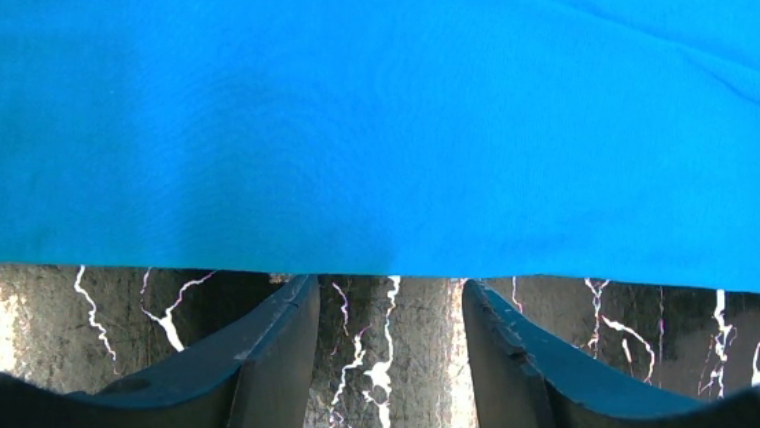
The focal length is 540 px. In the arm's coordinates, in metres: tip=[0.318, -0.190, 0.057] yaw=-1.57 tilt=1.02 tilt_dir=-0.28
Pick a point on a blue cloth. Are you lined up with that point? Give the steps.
Blue cloth: pixel (510, 84)
Spot straight below the gripper: (338, 292)
Gap right in the image ≈ 0.069 m
Gap up in the image ≈ 0.085 m
Image right, in the arm's axes = (cos(yaw), sin(yaw)) = (cos(-1.57), sin(-1.57)) = (0.001, -1.000)
Image up, in the arm's axes = (-sin(yaw), cos(yaw)) = (1.000, 0.001)
Move = gap right × image right + gap up × image up = 0.069 × (0.001, -1.000) + 0.085 × (1.000, 0.001) = (0.085, -0.069) m
New position = tip + move = (0.318, -0.190) + (0.085, -0.069) = (0.403, -0.259) m
Length of the move = √(0.085² + (-0.069)²) = 0.109 m
Lined up (within 0.02 m)? 0.109 ≥ 0.02, so no
